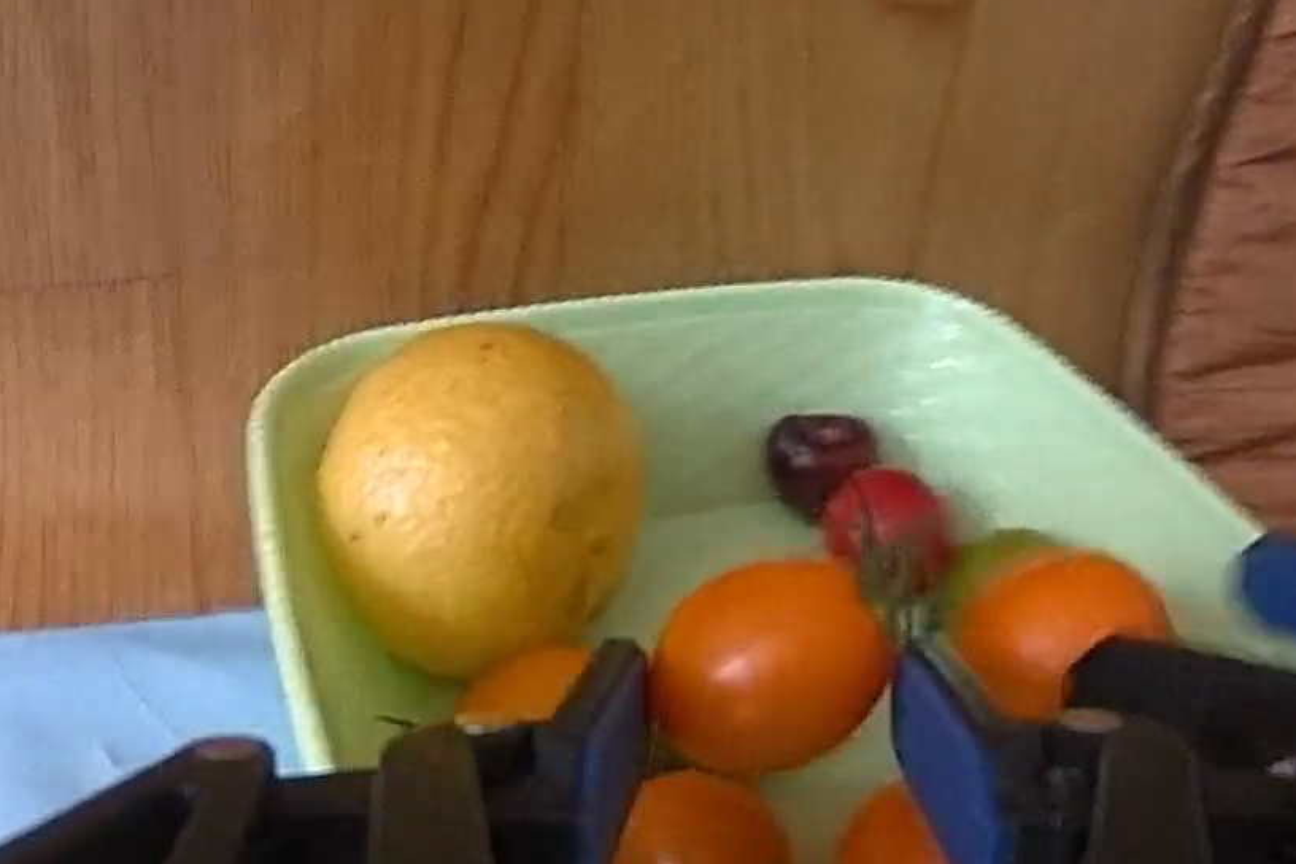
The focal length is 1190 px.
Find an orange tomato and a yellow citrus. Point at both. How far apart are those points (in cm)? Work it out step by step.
Orange tomato: pixel (769, 685), depth ≈ 13.7 cm
Yellow citrus: pixel (483, 494), depth ≈ 18.6 cm
Gap across the image ≈ 5.0 cm
Depth gap = 18.6 - 13.7 = 4.9 cm
Straight-line distance = sqrt(gap across the image^2 + depth gap^2) = sqrt(5.0^2 + 4.9^2) = 7.0 cm
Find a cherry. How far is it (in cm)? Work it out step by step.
Position in the image: (820, 455)
Edge pixels: (775, 493), (853, 416)
Size in pixels = sqrt((853 - 775)^2 + (493 - 416)^2) = 110 px
True size ≈ 2.5 cm
Depth = focal length * true size / size in pixels = 1190 * 2.5 / 110 = 27.0 cm
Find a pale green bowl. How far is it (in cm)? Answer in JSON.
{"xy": [602, 312], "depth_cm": 25.3}
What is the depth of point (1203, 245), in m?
0.302
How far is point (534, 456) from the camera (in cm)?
19.1
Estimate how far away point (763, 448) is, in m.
0.276
